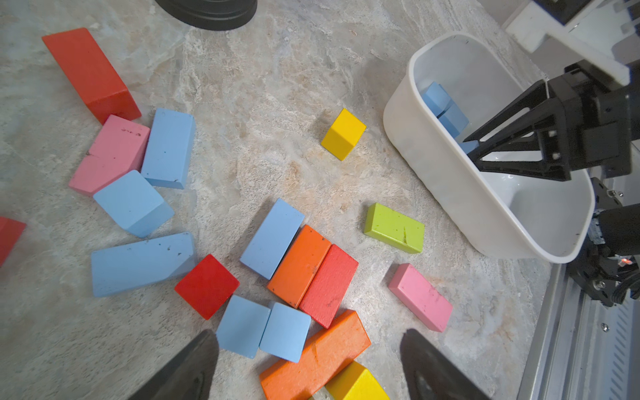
To separate the blue cube located at (167, 156) from the orange block located at (290, 282) by inserting the gripper between them, on which side of the blue cube located at (167, 156) does it enter in the image, left or right? right
If I put my fingers on the left side of the blue cube located at (167, 156), from the camera's view, are they between the blue cube located at (167, 156) and the orange block located at (290, 282)? no
